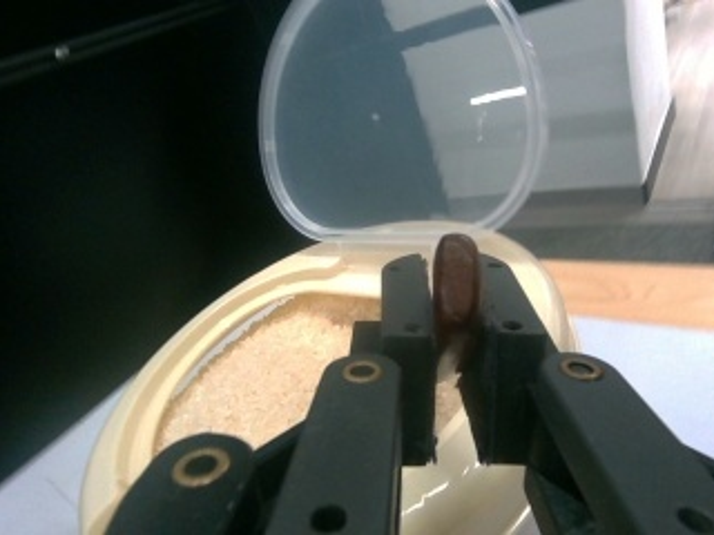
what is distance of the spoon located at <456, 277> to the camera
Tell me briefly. Approximately 86 millimeters.
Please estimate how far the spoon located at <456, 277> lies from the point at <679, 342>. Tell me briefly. Estimated: 301 millimeters.
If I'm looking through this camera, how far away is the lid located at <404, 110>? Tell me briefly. I'd estimate 215 millimeters.
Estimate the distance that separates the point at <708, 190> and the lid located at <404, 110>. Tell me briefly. Roughly 1817 millimeters in a straight line.
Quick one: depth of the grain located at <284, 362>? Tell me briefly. The camera is 235 millimeters from the grain located at <284, 362>.
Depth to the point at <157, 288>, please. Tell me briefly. About 1245 millimeters.
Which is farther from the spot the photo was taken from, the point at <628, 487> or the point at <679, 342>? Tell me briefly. The point at <679, 342> is deeper.
